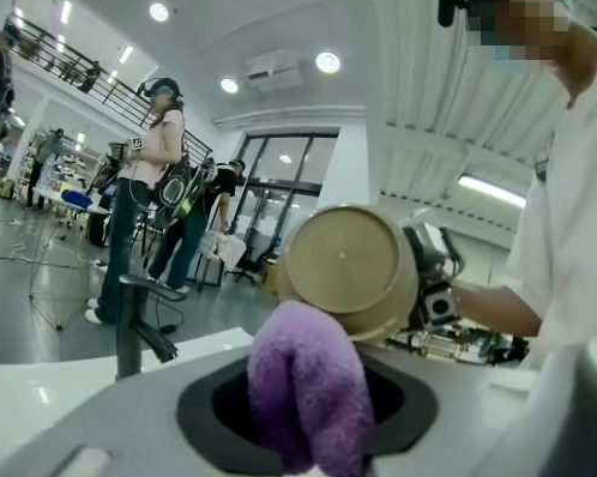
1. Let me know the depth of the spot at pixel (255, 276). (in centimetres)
384.4 cm
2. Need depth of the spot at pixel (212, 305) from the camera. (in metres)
1.805 m
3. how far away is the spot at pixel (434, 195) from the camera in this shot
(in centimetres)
286.7 cm
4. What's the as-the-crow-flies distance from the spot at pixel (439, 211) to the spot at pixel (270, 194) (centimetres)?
426.9 cm
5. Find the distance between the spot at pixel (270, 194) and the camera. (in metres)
5.179 m
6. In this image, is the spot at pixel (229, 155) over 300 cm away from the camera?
yes
